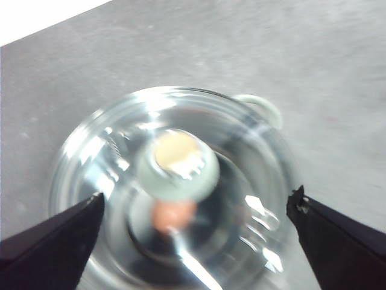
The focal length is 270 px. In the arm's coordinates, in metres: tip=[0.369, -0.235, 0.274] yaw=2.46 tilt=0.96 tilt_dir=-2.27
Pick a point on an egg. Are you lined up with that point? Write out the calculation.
Egg: at (173, 213)
Where the gripper would land, going straight down: (194, 283)
Error right in the image ≈ -0.024 m
Error up in the image ≈ 0.065 m
Image right, in the arm's axes = (cos(yaw), sin(yaw)) = (cos(2.46), sin(2.46)) = (-0.777, 0.630)
Image up, in the arm's axes = (-sin(yaw), cos(yaw)) = (-0.630, -0.777)
Move = error right · image right + error up · image up = -0.024 · (-0.777, 0.630) + 0.065 · (-0.630, -0.777) = (-0.022, -0.066) m
Goal = tip + move = (0.369, -0.235) + (-0.022, -0.066) = (0.347, -0.301) m
Distance to move = √((-0.022)² + (-0.066)²) = 0.070 m
Lined up (within 0.02 m)? 0.070 ≥ 0.02, so no
